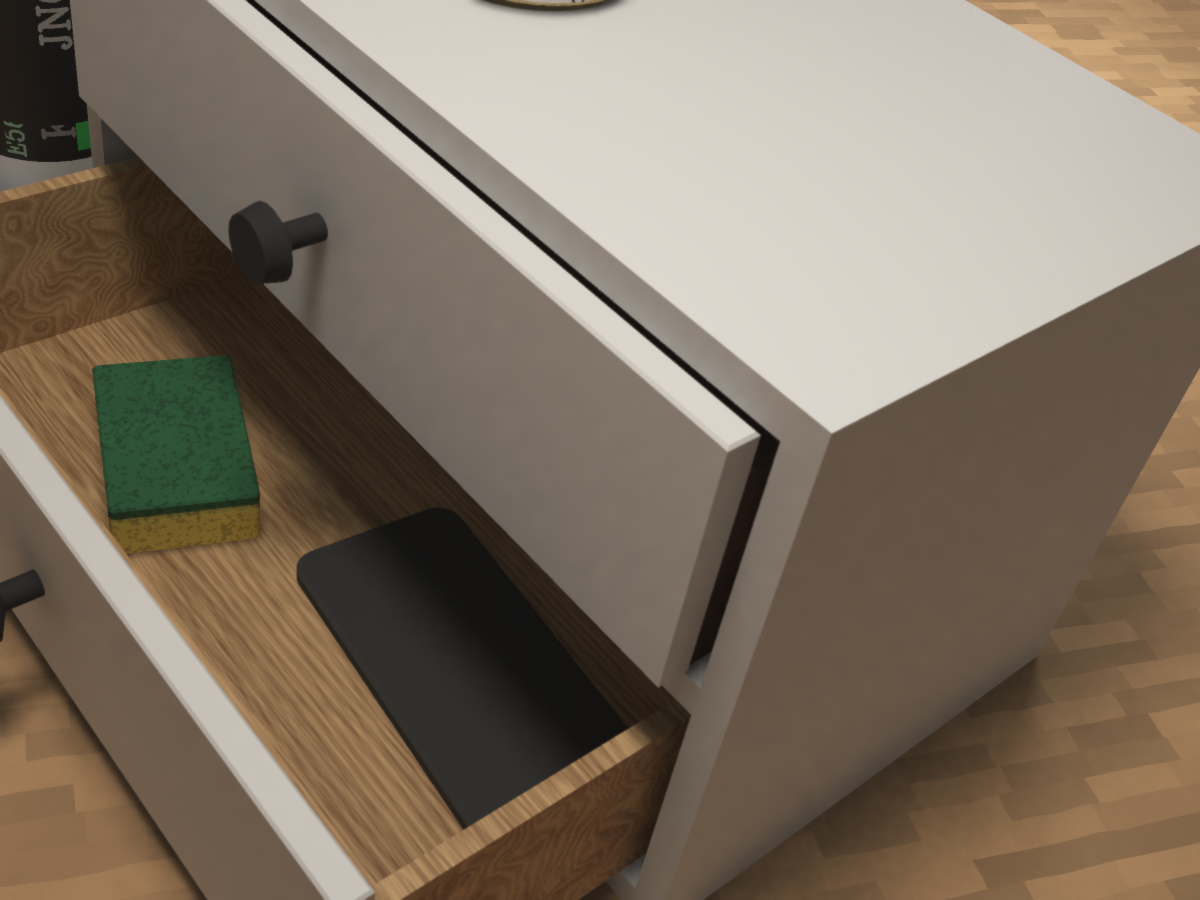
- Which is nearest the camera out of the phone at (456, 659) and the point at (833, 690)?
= point at (833, 690)
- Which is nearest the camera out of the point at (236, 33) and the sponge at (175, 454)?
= point at (236, 33)
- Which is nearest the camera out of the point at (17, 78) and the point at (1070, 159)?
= point at (1070, 159)
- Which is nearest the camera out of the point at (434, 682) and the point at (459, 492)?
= point at (434, 682)
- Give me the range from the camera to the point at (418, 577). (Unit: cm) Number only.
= 58.5
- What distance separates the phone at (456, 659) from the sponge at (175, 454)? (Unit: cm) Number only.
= 14.6
